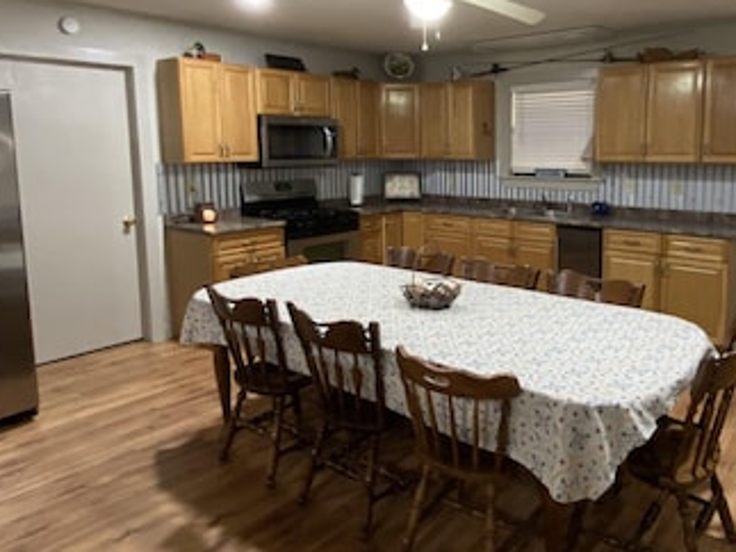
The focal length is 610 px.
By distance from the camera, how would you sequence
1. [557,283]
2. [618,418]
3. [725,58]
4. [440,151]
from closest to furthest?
[618,418], [557,283], [725,58], [440,151]

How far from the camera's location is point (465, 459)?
7.00 feet

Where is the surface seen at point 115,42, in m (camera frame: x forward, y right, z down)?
(4.43, -1.68, -1.63)

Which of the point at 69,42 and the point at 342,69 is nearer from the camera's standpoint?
the point at 69,42

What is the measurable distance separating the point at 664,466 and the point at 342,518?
130cm

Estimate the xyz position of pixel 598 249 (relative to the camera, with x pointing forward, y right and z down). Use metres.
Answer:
(4.46, 1.79, -0.21)

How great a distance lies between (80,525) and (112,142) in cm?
277

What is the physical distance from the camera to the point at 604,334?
2.29m

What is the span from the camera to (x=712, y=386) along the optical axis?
5.91ft

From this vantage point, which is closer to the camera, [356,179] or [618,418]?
[618,418]

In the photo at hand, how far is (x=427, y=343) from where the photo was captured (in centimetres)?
235

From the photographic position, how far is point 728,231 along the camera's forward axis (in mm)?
3926

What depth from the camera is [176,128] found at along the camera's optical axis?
15.2 ft

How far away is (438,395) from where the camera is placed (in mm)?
2175

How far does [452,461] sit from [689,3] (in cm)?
322

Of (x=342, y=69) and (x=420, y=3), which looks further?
(x=342, y=69)

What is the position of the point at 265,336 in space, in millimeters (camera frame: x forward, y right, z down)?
(2985, -432, 257)

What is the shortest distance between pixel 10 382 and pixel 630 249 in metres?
3.88

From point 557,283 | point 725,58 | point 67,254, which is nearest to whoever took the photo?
point 557,283

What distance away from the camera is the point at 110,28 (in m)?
4.40

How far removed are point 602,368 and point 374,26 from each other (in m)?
3.50

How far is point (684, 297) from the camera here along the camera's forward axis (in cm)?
406

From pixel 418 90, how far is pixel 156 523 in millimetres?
4262
